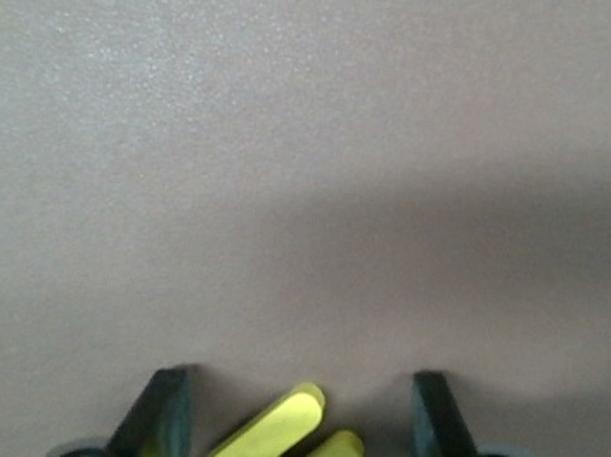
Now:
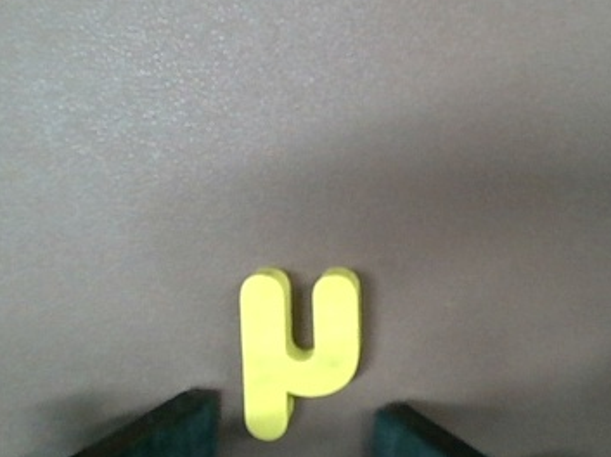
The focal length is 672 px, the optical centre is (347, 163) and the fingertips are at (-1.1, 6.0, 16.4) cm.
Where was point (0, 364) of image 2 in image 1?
[21, 366]
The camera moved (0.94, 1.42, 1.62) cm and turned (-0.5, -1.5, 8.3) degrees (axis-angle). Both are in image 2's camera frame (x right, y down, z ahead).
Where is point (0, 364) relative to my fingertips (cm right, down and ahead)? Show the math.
In image 1: (21, 366)
Lens distortion: small
Without the rotation = (21, 366) rotated by (0.5, 1.5, -8.3) degrees = (75, 400)
Shift in x = 75 - 0 = 75 px
Pixels from centre = 75 - 347 = -272 px
Depth = (focal length × move right - pixels from centre × move ahead) / shift = (672 × 0.94 - (-272) × 1.62) / 75 = (631.68 - (-440.64)) / 75 = 1072.32 / 75 = 14.3 cm
Right of the camera = (x - centre x) × depth / focal length = (0 - 347) × 14.3 / 672 = -7.4 cm
Down from the camera = (y - centre y) × depth / focal length = (364 - 163) × 14.3 / 672 = 4.3 cm
From the fingertips = (right, down, depth) - fingertips = (-7.4, 4.3, 14.3) - (-1.1, 6.0, 16.4) = (-6.3, -1.7, -2.1) cm
Between the fingers? no
